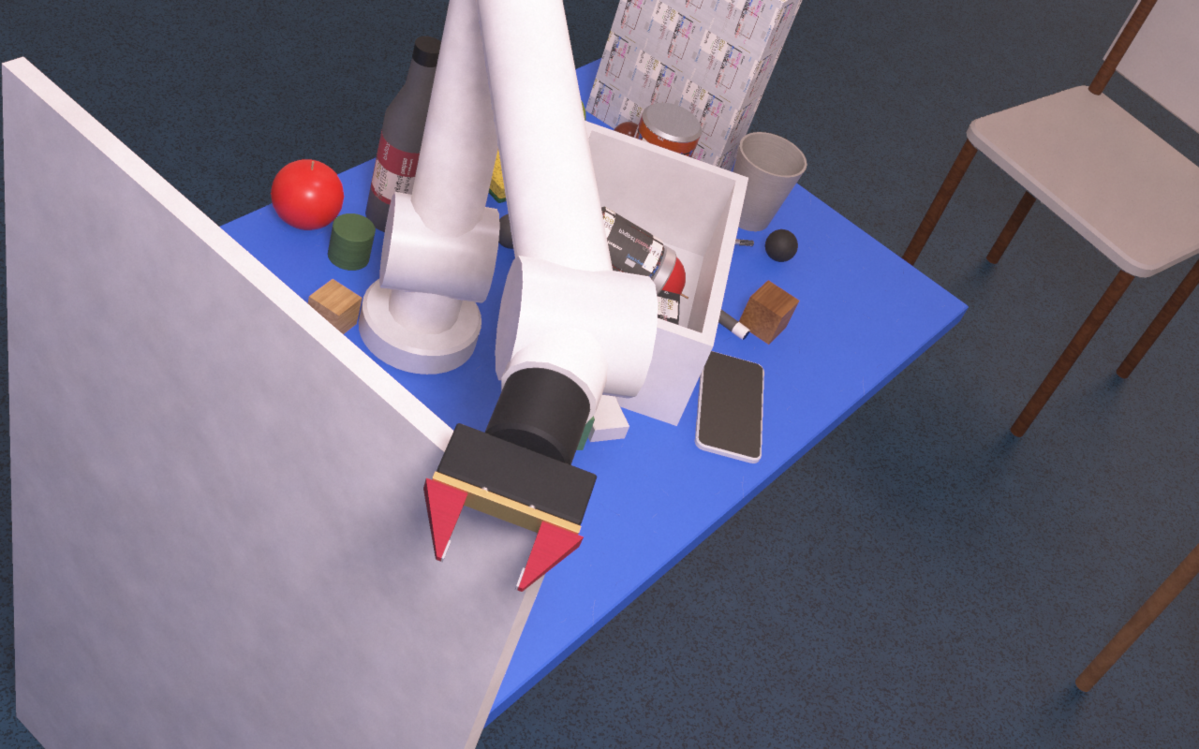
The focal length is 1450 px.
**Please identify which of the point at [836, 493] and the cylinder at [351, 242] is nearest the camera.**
The cylinder at [351, 242] sits closer.

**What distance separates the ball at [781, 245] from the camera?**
Close to 1.74 meters.

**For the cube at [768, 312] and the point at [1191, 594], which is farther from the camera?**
The point at [1191, 594], by depth.

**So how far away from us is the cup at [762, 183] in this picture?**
About 1.73 meters.

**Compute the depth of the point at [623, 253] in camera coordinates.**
Maybe 1.48 meters.

